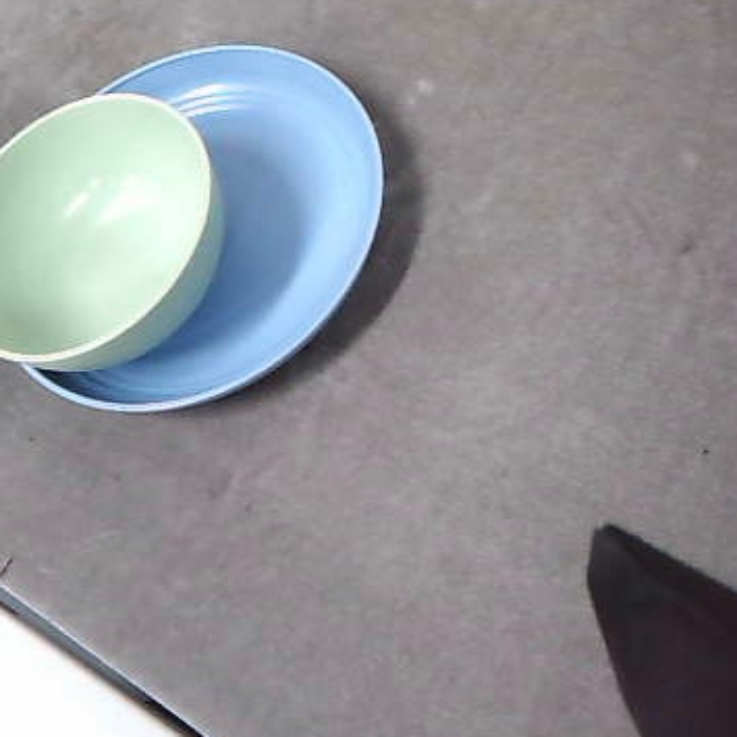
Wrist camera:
Relative to the gripper, the green bowl at (88, 231) is on the left.
Relative to my fingers, the blue plate at (291, 138) is on my right.
The axial distance from the jaws to the green bowl at (88, 231) is 35.8 centimeters.
